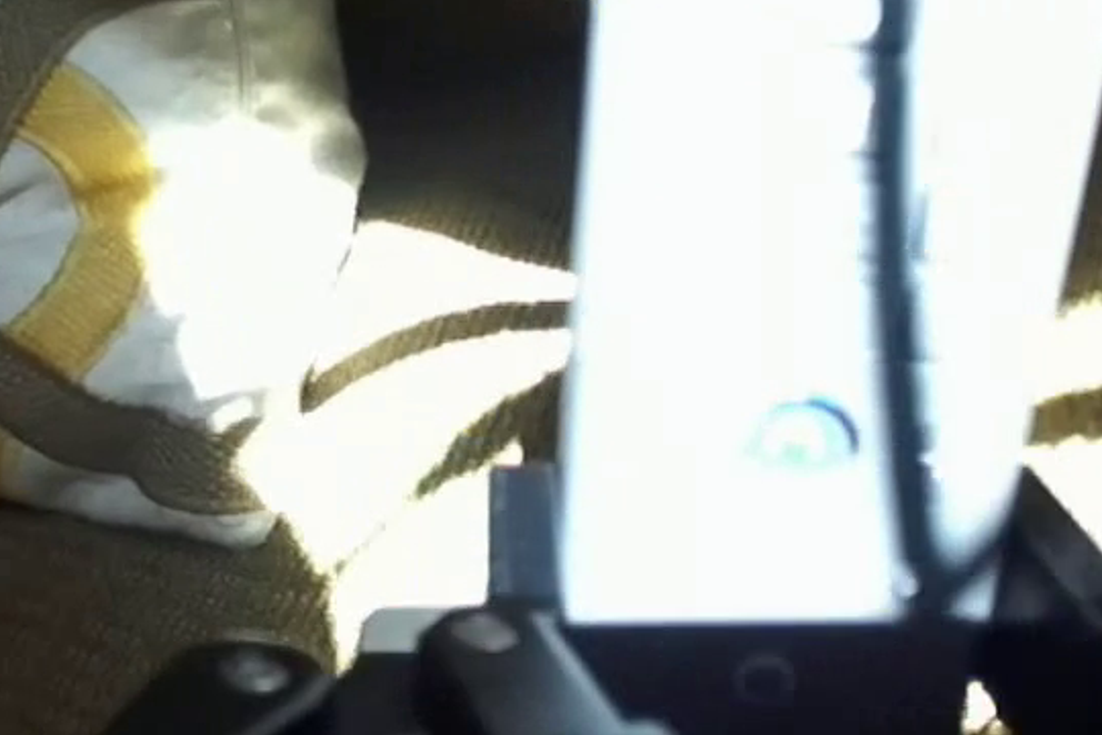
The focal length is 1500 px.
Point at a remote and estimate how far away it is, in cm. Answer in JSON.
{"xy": [752, 174], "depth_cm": 13.6}
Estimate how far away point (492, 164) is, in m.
0.40
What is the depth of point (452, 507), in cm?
32.2
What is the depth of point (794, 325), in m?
0.14
